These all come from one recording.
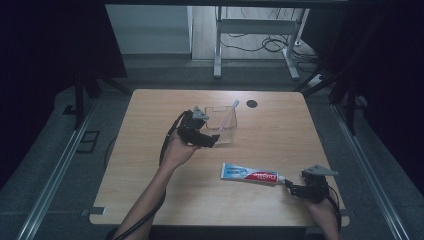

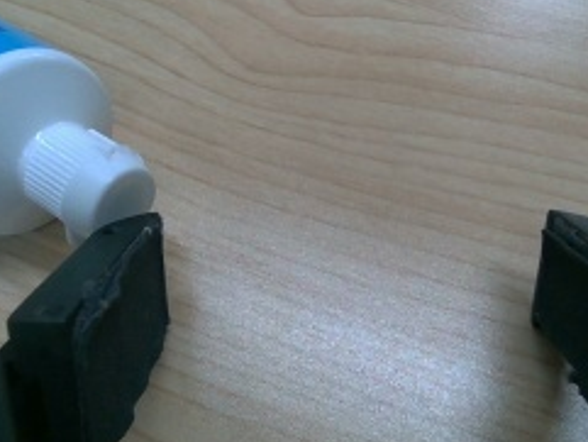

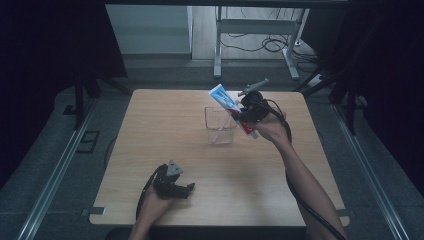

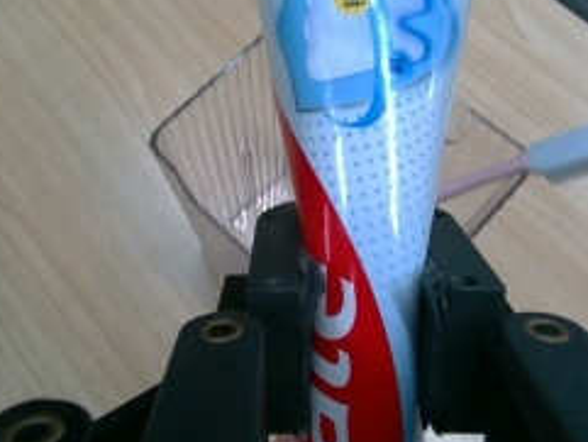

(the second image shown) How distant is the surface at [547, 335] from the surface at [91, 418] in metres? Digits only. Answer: 0.080
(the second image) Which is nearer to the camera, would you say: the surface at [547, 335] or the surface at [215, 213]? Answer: surface at [547, 335]
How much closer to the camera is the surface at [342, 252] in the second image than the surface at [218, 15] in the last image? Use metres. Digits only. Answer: 0.242
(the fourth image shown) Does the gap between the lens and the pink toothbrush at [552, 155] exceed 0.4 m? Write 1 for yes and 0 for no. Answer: 0
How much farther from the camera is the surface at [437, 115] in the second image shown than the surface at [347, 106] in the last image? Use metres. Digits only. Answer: 0.056
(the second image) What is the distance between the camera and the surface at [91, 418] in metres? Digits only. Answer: 0.064
